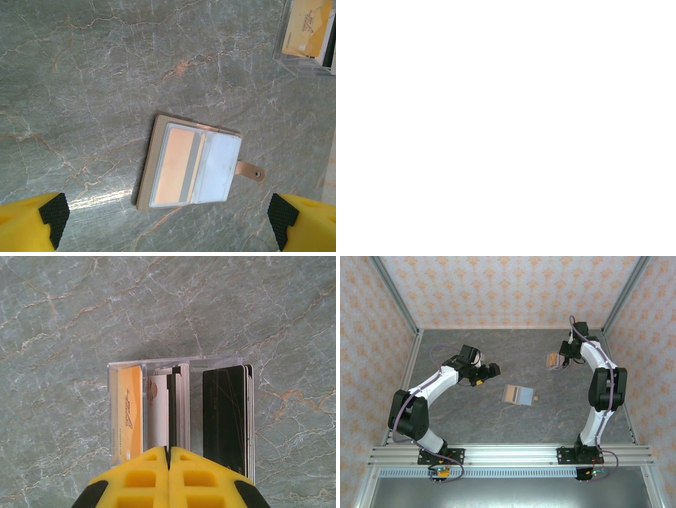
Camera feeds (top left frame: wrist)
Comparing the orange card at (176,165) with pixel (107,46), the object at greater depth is the orange card at (176,165).
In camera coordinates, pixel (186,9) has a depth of 22 cm.
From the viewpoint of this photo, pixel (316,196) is 57 cm away.
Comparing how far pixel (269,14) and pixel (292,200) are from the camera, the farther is pixel (269,14).
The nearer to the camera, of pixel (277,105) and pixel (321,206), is pixel (321,206).
